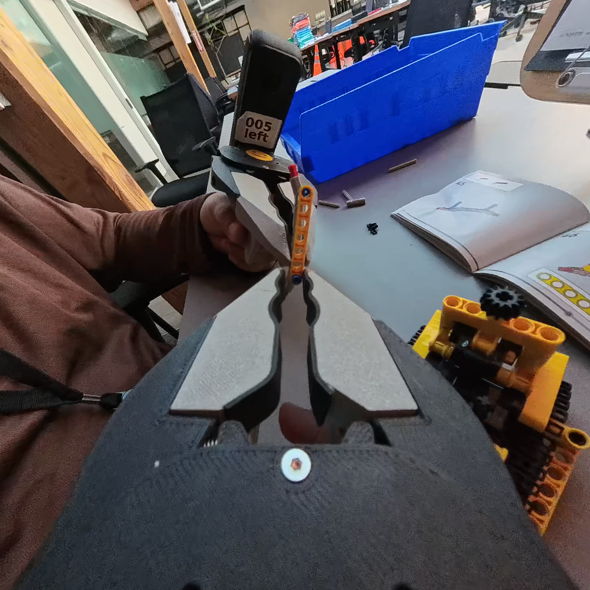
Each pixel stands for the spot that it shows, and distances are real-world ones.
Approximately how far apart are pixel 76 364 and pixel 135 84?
6172 mm

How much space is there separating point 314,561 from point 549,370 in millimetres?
130

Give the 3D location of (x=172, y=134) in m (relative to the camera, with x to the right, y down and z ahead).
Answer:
(-0.932, -1.216, 1.879)

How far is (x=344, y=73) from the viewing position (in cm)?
47.0

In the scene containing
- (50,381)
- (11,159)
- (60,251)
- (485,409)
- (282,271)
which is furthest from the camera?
(11,159)

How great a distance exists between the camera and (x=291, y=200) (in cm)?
19.4

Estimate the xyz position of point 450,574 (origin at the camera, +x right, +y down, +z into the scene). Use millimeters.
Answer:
(24, 42, 38)

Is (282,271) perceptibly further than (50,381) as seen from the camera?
No

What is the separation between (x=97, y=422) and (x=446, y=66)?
57.4 cm

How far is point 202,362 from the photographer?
0.077m

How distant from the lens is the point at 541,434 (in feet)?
0.341

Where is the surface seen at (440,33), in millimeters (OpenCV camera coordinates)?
(236, -425, 402)

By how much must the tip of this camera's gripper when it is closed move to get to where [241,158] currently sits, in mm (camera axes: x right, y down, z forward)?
(-46, -106, 65)

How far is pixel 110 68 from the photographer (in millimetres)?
3933

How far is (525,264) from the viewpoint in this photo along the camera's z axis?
0.571 feet

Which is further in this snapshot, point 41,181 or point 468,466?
point 41,181

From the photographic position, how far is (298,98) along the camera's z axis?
48.0 cm

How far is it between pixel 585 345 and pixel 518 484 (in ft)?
0.310

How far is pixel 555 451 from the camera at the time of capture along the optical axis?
0.355 ft

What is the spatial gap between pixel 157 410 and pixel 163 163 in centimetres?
527.2

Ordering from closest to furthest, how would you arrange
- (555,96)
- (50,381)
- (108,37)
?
(50,381)
(555,96)
(108,37)

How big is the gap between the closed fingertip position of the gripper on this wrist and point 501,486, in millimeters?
123

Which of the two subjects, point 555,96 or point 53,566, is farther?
point 555,96

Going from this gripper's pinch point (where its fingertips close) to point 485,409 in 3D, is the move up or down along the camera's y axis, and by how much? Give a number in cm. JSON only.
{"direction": "down", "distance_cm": 5.6}

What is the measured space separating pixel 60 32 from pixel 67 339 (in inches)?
199.10

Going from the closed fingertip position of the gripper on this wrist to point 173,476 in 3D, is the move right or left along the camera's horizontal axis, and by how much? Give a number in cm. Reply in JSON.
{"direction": "left", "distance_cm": 2.3}

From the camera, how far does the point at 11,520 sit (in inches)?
6.73
